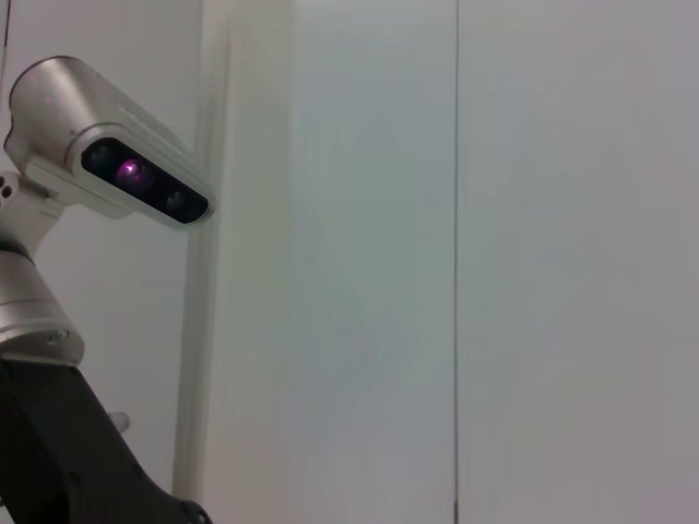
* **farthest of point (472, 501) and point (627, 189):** point (472, 501)
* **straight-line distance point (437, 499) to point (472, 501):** 1.9 inches
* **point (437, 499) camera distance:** 22.5 inches
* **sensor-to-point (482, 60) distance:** 22.6 inches
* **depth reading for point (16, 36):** 43.5 inches
